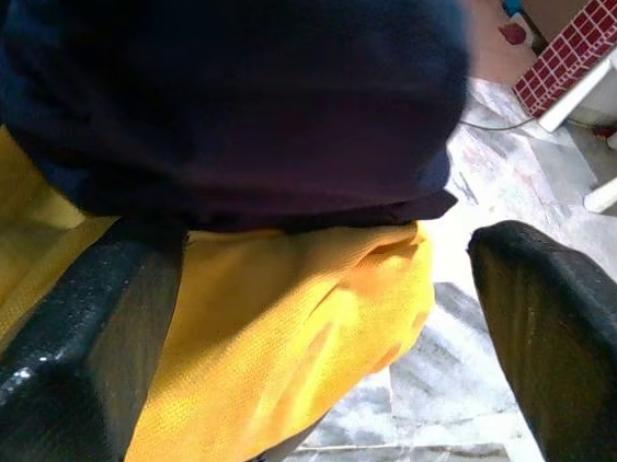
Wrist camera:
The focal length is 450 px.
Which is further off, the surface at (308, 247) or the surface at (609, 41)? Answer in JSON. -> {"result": "surface at (609, 41)"}
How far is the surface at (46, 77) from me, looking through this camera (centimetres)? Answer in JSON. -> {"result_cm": 7.6}
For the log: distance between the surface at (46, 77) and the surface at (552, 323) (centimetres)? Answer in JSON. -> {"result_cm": 9.5}
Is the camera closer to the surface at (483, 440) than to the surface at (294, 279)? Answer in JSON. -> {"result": false}
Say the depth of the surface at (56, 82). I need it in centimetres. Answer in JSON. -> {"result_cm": 7.6}
